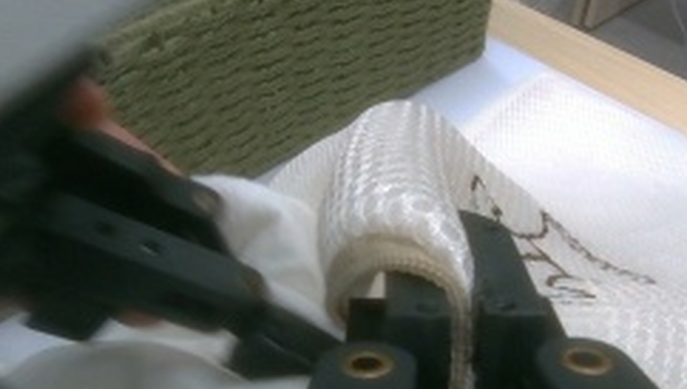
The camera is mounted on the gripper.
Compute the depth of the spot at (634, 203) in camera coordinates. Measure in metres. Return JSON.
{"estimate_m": 0.356}
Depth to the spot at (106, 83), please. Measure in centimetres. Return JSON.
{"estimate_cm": 28.6}
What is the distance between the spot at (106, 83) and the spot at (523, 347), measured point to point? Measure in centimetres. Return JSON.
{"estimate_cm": 25.5}
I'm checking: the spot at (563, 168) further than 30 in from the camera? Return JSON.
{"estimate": false}
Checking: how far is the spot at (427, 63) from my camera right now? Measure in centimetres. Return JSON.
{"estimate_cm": 44.2}
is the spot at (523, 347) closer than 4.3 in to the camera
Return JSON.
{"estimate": true}
